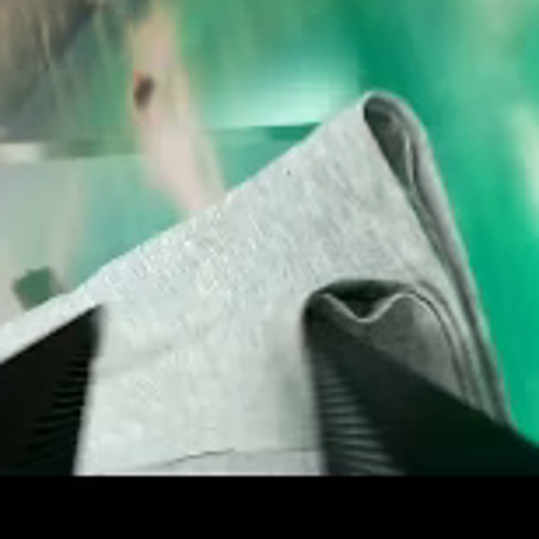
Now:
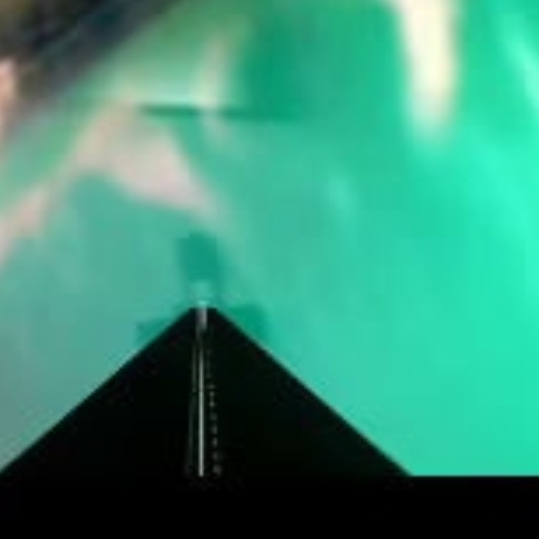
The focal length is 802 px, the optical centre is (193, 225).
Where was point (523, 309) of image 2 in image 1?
out of view
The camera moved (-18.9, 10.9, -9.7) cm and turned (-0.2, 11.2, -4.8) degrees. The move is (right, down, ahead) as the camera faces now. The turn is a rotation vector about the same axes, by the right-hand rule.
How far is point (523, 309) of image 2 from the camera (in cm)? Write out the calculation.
Same point in image 1: out of view, so can't triangulate
Depth by eye ≈ 35.3 cm
